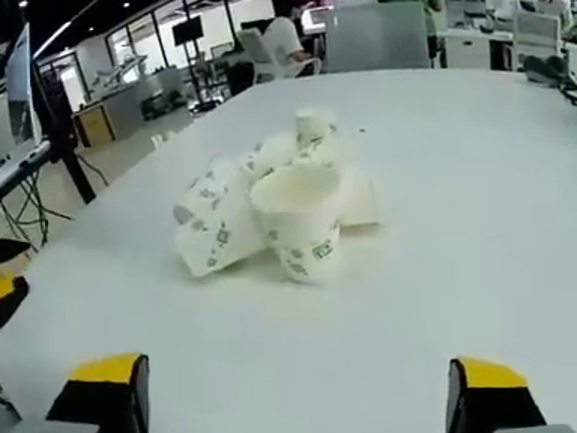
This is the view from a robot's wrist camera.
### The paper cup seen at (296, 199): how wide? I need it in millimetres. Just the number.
62

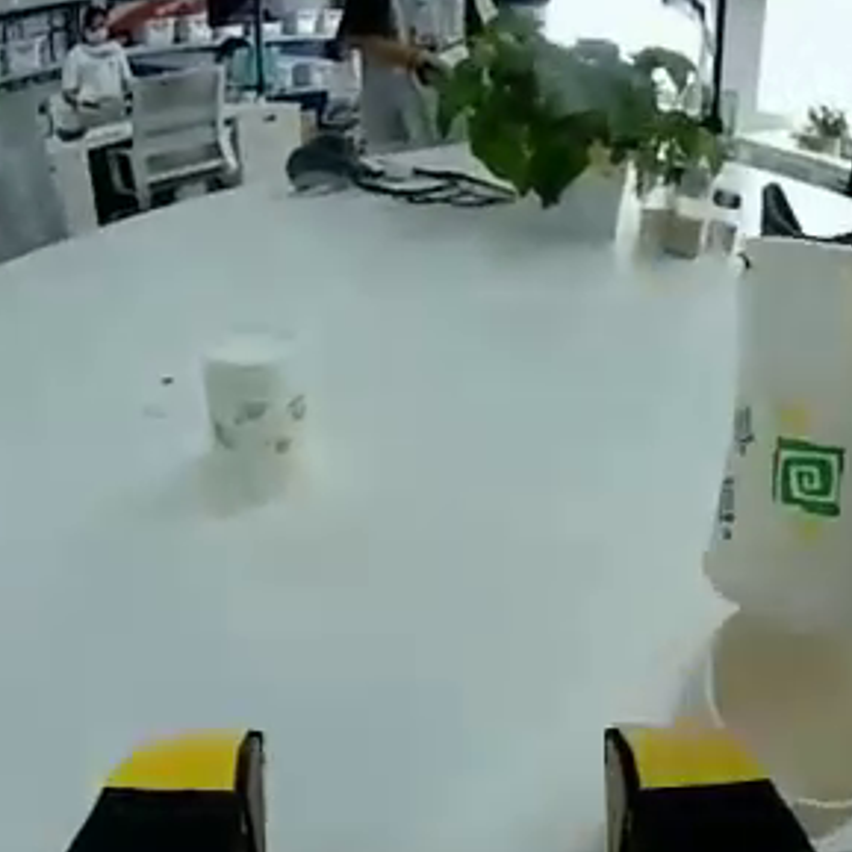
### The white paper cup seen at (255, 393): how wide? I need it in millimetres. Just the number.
54

